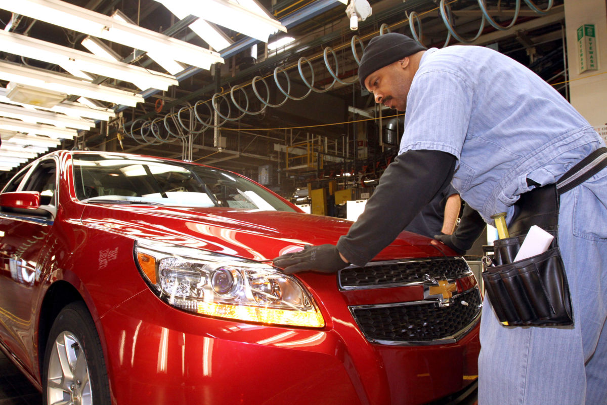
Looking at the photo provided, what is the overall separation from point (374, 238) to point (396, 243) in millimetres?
442

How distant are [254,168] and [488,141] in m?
16.2

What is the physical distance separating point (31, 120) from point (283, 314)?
864cm

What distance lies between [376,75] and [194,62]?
4.29 metres

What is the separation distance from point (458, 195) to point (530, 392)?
6.73ft

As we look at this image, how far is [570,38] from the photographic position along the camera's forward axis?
461 cm

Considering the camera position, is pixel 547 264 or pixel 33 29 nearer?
pixel 547 264

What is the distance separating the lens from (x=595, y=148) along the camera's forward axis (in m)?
1.11

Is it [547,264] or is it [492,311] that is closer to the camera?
[547,264]

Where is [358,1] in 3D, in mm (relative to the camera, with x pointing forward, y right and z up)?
(3623, 464, 1684)

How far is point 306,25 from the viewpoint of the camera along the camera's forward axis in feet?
25.3

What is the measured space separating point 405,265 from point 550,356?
0.50 m

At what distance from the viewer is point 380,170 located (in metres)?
9.98

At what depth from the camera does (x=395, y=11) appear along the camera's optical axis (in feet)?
15.3

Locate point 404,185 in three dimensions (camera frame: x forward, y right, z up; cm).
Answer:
(111, 26, 4)

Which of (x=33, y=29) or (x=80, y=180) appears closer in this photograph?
(x=80, y=180)

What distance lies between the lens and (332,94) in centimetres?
1035

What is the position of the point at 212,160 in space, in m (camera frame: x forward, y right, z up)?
(15.38, -3.23, 1.50)

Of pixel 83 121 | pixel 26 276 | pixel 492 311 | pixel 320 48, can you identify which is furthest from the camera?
pixel 83 121

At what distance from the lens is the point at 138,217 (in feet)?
5.30

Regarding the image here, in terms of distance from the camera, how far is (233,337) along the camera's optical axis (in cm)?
111

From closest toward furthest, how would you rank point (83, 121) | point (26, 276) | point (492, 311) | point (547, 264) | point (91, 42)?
point (547, 264) → point (492, 311) → point (26, 276) → point (91, 42) → point (83, 121)

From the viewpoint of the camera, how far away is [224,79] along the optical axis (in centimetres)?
759
